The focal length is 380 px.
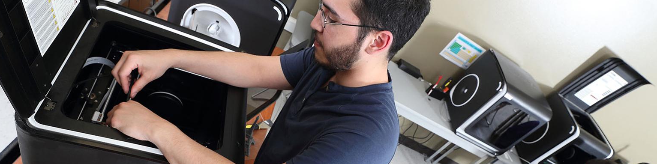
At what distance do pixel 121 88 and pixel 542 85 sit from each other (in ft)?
7.18

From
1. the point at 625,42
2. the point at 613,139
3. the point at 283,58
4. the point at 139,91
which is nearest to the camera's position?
the point at 139,91

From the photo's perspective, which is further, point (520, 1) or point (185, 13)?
point (520, 1)

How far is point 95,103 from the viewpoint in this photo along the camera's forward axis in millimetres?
645

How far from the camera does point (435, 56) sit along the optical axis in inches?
89.9

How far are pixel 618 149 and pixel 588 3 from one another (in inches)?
39.0

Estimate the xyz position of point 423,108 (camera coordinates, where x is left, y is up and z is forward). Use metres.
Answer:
(-0.52, -0.15, 2.10)

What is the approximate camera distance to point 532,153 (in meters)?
2.06

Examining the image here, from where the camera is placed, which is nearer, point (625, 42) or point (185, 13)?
point (185, 13)

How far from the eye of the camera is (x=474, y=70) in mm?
2031

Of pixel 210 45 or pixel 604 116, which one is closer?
pixel 210 45

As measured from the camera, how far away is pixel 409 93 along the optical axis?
84.4 inches

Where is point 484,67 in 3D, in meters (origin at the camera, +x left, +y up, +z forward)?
(-0.79, 0.07, 1.94)

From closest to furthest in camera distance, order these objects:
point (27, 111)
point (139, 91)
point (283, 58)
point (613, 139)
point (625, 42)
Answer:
point (27, 111)
point (139, 91)
point (283, 58)
point (625, 42)
point (613, 139)

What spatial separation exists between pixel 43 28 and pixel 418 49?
6.53 ft

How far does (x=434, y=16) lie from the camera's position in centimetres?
211

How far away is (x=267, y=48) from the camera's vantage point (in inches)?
46.8

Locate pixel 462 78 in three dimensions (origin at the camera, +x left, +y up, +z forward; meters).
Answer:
(-0.73, 0.02, 2.10)

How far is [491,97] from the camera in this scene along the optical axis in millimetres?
1774

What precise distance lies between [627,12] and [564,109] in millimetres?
535

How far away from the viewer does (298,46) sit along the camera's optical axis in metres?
1.20

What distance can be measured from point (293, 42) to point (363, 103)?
137 centimetres

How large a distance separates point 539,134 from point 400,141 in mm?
1028
